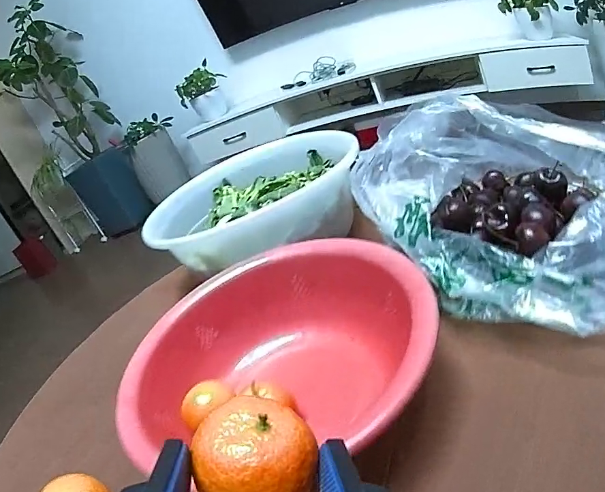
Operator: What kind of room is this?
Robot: It looks like a living room with a table in the foreground.
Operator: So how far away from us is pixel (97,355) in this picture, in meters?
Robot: 0.398 m
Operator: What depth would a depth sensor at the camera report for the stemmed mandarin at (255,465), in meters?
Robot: 0.094 m
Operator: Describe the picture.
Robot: A gripper holds an orange citrus fruit over a basin on a brown table, with a bowl of leafy greens and a plastic bag of dark cherries nearby, and potted plants and a white cabinet behind.
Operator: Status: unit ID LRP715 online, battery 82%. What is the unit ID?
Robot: The unit ID is LRP715.
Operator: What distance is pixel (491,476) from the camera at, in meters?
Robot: 0.160 m
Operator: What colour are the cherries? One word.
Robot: Burgundy
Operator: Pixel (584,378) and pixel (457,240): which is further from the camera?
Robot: Pixel (457,240)
